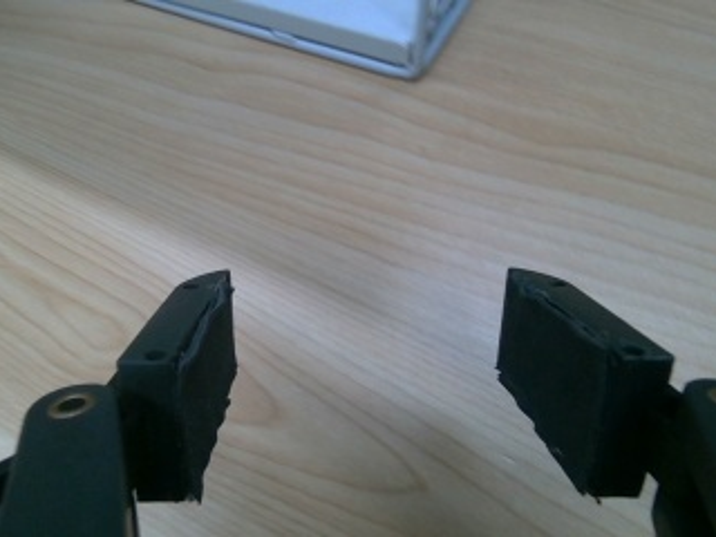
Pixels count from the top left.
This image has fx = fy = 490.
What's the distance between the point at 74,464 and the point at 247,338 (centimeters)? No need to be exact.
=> Around 8 cm.
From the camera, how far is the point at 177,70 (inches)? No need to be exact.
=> Around 8 in.
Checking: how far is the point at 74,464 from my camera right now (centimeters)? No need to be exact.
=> Around 5 cm.
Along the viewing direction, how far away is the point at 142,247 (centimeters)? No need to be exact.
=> Around 15 cm.
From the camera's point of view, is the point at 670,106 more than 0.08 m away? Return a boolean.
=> True
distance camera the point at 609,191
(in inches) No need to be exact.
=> Around 6 in.
